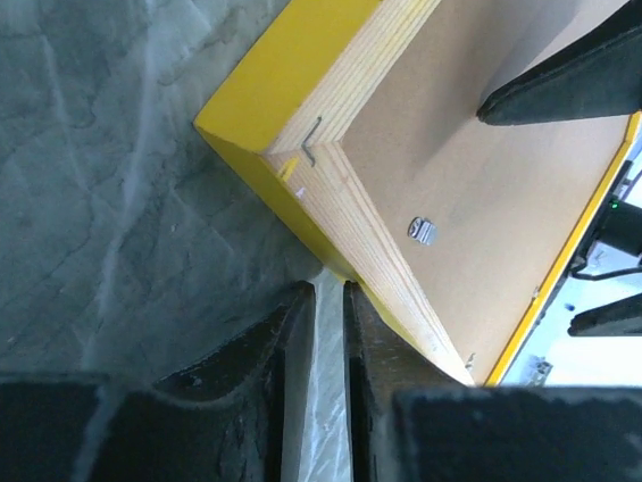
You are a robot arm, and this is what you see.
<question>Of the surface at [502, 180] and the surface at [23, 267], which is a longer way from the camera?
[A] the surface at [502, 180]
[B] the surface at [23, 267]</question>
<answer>A</answer>
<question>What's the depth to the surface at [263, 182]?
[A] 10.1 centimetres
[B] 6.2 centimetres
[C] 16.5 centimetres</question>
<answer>A</answer>
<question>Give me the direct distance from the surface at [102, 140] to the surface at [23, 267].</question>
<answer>2.4 centimetres</answer>
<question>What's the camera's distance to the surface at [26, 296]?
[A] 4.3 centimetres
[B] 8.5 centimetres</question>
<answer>B</answer>
